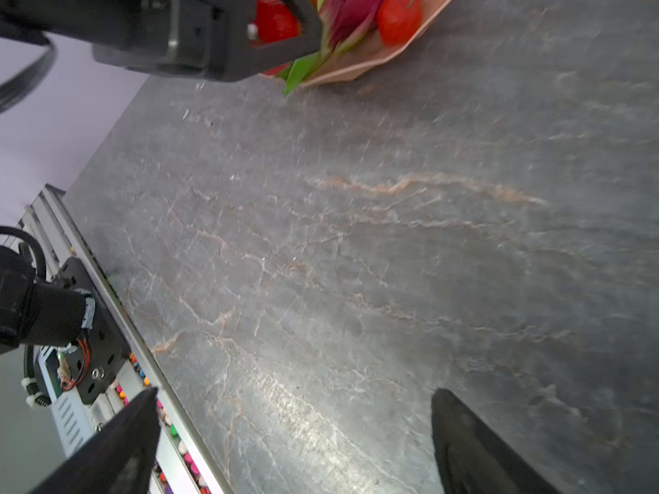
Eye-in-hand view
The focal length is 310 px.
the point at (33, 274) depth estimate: 29.9 cm
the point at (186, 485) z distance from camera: 26.3 cm
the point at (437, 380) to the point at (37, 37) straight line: 26.0 cm
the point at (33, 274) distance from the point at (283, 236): 27.3 cm
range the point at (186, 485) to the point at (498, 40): 45.4 cm
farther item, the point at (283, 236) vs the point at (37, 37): The point at (283, 236)
